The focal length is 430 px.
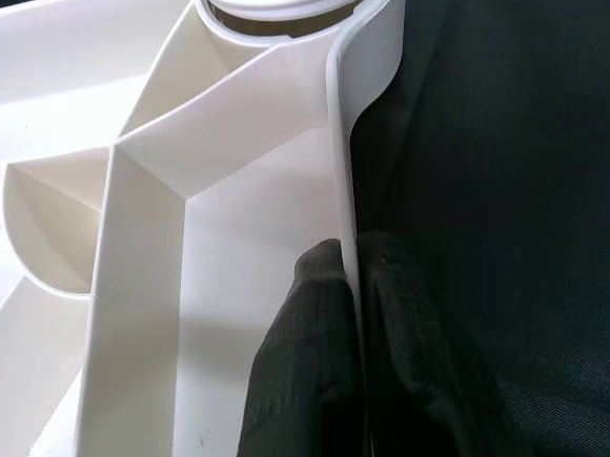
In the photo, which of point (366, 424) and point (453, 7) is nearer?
point (366, 424)

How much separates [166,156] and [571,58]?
0.114 m

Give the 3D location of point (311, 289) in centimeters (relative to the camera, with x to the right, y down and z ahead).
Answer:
(0.1, 1.0, 6.7)

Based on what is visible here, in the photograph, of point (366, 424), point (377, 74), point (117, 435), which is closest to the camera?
point (366, 424)

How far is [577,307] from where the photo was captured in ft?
0.294

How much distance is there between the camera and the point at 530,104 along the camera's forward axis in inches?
4.40

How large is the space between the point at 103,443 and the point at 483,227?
96 mm

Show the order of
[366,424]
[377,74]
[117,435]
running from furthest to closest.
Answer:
[377,74]
[117,435]
[366,424]

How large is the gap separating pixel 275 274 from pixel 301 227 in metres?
0.016

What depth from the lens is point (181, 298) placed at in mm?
128

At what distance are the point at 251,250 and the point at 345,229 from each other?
0.168 feet

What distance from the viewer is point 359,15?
0.302 feet

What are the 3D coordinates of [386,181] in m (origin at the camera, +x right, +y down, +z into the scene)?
(0.021, -0.012, 0.112)

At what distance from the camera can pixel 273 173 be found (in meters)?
0.135

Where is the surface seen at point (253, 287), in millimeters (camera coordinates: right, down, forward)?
(-14, 17, 122)

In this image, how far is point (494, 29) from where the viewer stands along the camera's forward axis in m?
0.121

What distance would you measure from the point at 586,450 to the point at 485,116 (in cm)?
8.0

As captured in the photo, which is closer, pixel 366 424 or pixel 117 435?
pixel 366 424

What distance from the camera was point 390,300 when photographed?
2.49 inches

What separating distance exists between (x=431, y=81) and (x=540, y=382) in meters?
0.082

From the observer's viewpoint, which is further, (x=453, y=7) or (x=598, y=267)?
(x=453, y=7)

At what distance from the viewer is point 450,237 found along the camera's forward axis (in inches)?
4.07

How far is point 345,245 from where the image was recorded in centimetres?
7.9
